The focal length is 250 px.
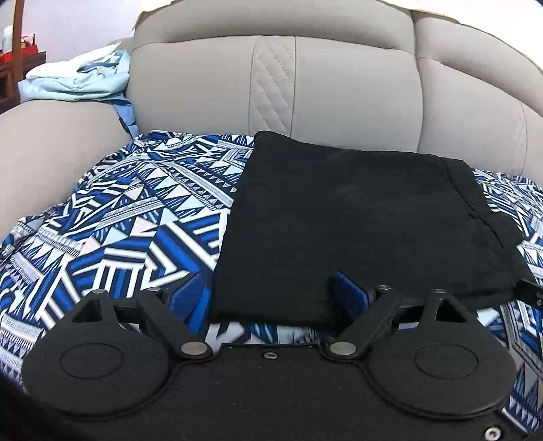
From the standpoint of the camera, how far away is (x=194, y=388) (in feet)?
0.146

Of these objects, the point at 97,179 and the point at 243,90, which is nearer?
the point at 97,179

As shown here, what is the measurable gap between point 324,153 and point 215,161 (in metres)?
0.165

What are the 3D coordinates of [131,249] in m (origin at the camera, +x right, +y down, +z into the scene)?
(-0.127, 0.034, 0.205)

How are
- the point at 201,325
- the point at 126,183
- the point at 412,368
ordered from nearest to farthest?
1. the point at 412,368
2. the point at 201,325
3. the point at 126,183

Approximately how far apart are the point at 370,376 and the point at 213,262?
167 mm

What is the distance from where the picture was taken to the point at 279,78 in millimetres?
437

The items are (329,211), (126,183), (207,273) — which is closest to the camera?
(207,273)

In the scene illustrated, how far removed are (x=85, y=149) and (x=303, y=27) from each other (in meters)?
0.491

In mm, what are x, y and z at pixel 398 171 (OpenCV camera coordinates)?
(154, -50, 274)

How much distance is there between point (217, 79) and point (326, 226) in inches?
15.83

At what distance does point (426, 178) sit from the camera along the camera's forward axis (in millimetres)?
262

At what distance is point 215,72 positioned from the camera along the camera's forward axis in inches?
17.53

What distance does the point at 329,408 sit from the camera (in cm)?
3.9

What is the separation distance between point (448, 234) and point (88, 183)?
476 millimetres

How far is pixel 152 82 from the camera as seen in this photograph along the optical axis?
465mm

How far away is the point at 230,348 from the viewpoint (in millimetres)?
62

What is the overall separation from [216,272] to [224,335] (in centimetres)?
4.3

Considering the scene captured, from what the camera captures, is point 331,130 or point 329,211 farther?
point 331,130

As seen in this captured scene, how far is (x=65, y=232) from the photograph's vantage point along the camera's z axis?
22.2 centimetres

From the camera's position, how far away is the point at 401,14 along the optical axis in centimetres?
39.7

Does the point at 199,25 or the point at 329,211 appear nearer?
the point at 329,211

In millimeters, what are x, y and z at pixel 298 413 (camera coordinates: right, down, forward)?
(5, 40, 39)
